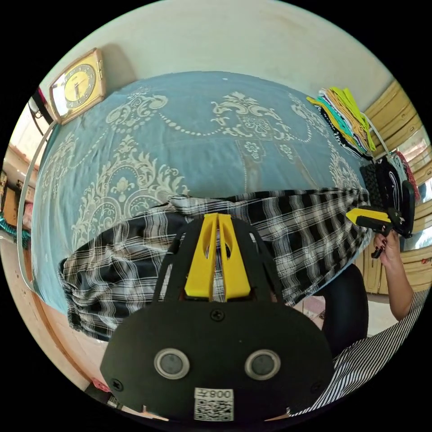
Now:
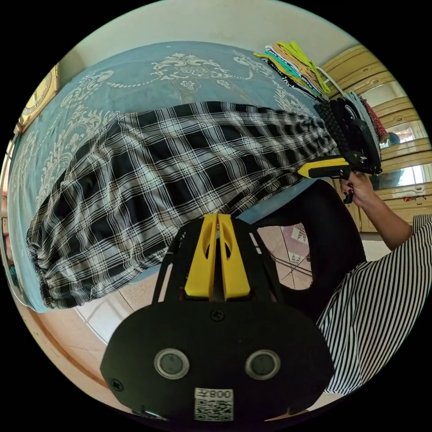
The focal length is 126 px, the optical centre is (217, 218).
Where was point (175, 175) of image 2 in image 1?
hidden
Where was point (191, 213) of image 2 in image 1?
hidden
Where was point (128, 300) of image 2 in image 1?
hidden
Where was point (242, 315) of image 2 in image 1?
on the gripper
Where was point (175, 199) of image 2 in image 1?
hidden
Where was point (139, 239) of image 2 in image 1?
hidden
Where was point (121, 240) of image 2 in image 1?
hidden
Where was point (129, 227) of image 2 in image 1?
hidden
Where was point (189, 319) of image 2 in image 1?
on the gripper
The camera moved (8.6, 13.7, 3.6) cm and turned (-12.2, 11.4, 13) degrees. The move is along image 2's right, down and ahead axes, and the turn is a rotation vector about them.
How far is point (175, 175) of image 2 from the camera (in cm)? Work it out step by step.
Same point in image 1: hidden, so can't triangulate
Estimated depth ≈ 21.3 cm
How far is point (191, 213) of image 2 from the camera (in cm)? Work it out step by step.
Same point in image 1: hidden, so can't triangulate
Estimated depth ≈ 21.4 cm
